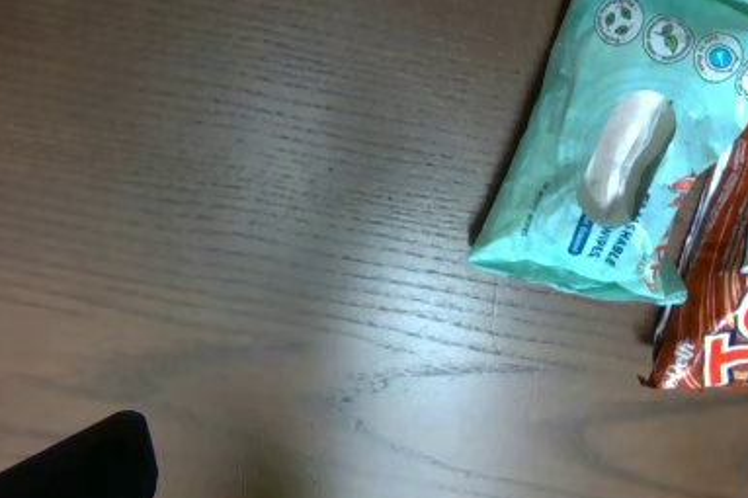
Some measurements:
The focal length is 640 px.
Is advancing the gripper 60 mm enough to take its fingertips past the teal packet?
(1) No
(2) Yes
1
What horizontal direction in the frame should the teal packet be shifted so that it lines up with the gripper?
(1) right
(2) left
2
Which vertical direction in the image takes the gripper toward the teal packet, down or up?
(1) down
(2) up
2
